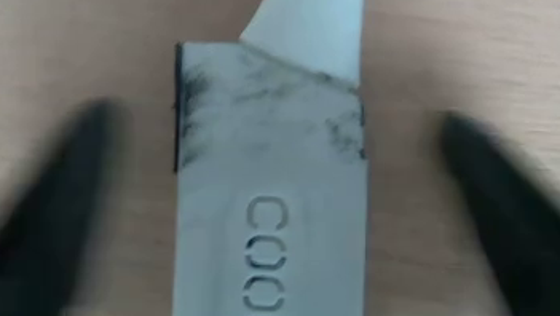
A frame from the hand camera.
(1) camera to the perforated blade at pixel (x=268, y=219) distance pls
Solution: 11.8 centimeters
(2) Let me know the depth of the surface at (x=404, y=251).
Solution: 13.2 centimeters
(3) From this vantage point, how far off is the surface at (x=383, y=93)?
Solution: 13.6 centimeters
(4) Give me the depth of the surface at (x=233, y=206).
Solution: 11.7 centimeters
